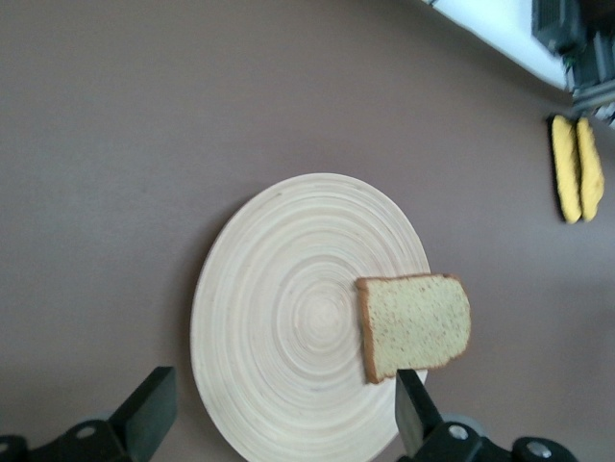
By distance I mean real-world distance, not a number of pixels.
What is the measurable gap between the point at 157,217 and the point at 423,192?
14.15 inches

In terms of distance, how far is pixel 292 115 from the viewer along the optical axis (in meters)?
0.410

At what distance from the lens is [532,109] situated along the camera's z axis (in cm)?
73.9

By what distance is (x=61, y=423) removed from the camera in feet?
0.884

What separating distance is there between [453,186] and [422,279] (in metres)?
0.199

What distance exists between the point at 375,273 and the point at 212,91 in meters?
0.263

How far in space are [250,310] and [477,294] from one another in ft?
1.285

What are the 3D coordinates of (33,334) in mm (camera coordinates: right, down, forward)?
(-199, 71, 265)

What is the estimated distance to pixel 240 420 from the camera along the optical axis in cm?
31.6

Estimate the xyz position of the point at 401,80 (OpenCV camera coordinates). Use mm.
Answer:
(127, -217, 519)

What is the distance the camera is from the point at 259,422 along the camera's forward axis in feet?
1.085

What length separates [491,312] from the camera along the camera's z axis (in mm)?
593

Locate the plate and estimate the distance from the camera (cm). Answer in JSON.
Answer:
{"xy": [280, 328], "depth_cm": 36.6}

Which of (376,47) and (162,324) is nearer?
(162,324)

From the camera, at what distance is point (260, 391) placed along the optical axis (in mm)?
339

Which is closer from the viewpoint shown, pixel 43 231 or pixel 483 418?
pixel 43 231

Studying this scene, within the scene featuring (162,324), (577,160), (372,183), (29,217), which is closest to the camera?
(29,217)

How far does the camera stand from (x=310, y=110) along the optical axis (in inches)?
16.77

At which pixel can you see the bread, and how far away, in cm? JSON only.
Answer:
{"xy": [415, 324], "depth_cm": 42.6}
